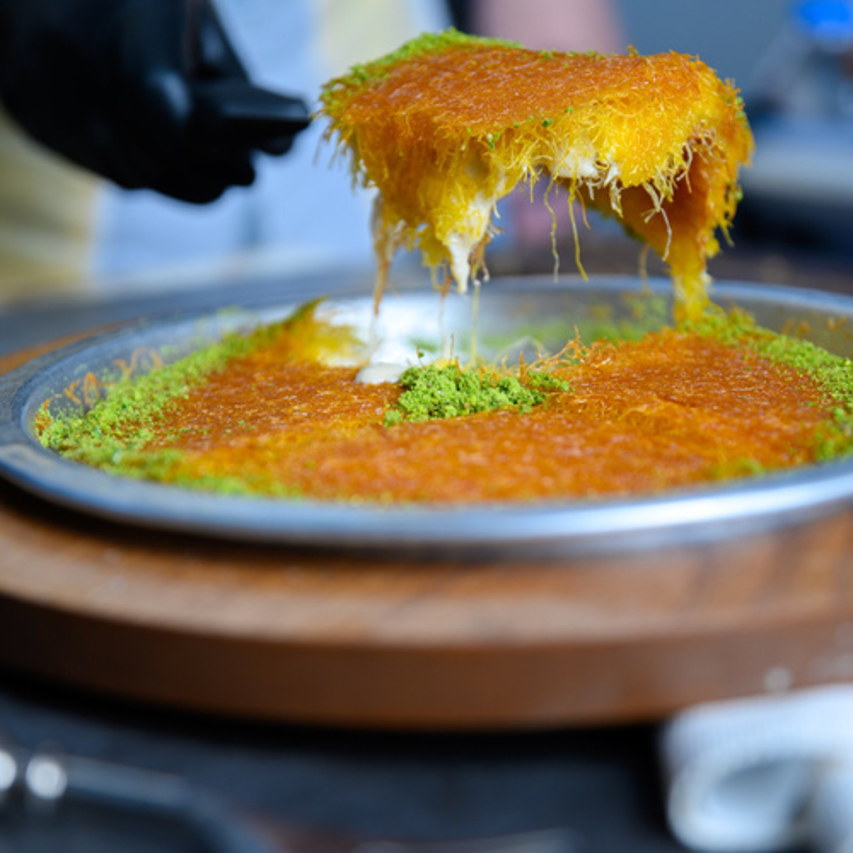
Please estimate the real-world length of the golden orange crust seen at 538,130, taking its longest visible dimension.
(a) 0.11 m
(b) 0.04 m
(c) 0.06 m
a

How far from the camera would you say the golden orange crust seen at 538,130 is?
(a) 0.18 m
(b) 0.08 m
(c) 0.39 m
c

